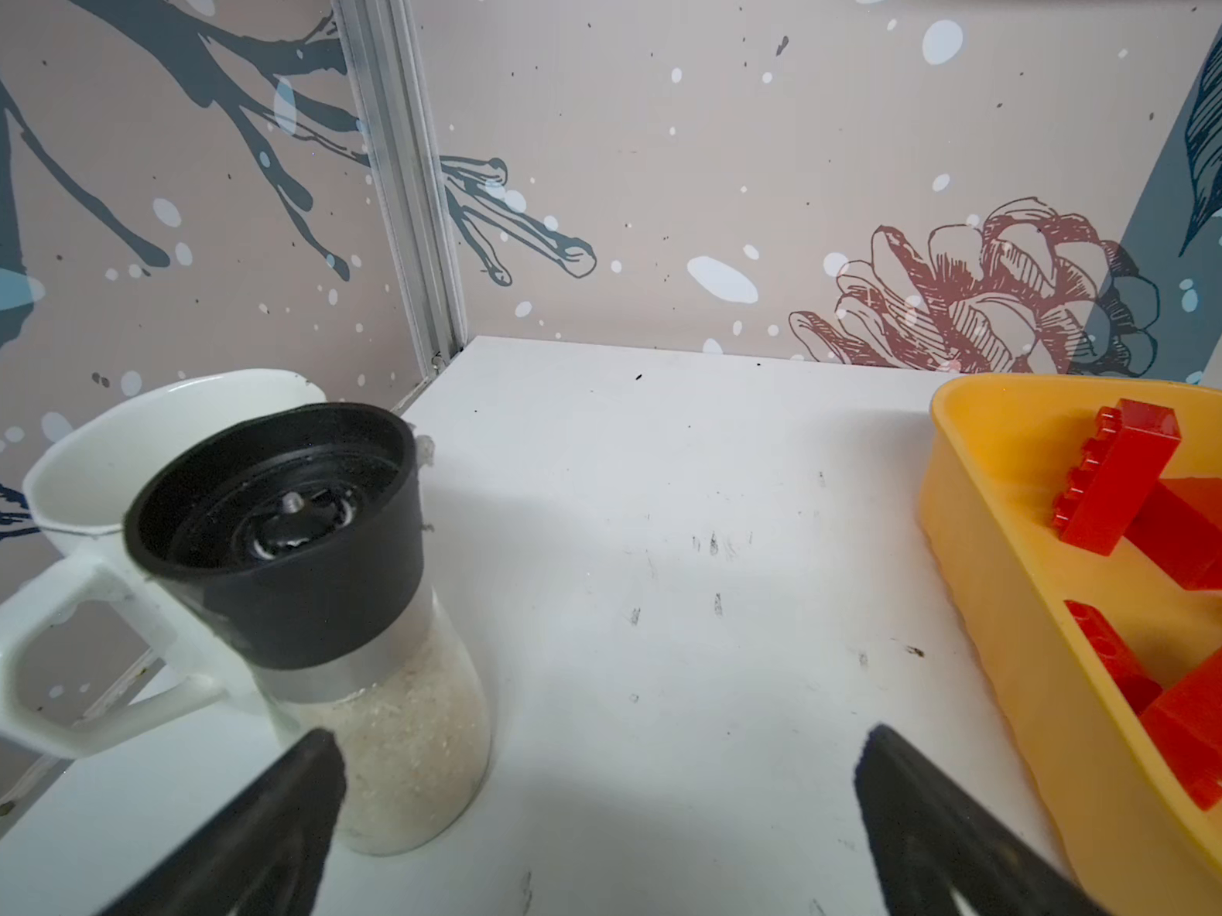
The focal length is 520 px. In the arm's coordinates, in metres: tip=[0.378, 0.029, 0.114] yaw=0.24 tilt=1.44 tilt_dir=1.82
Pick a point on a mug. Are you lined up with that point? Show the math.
Mug: at (83, 483)
Going straight down, the gripper lands: below the picture
Offset right in the picture ≈ -0.165 m
Offset up in the picture ≈ 0.088 m
Picture right, in the arm's axes = (cos(yaw), sin(yaw)) = (cos(0.24), sin(0.24)) = (0.971, 0.238)
Picture up, in the arm's axes = (-sin(yaw), cos(yaw)) = (-0.238, 0.971)
Move = offset right × picture right + offset up × picture up = -0.165 × (0.971, 0.238) + 0.088 × (-0.238, 0.971) = (-0.181, 0.046) m
Target = tip + move = (0.378, 0.029) + (-0.181, 0.046) = (0.197, 0.075) m
Distance to move = √((-0.181)² + 0.046²) = 0.187 m
Lined up (within 0.02 m)? 0.187 ≥ 0.02, so no
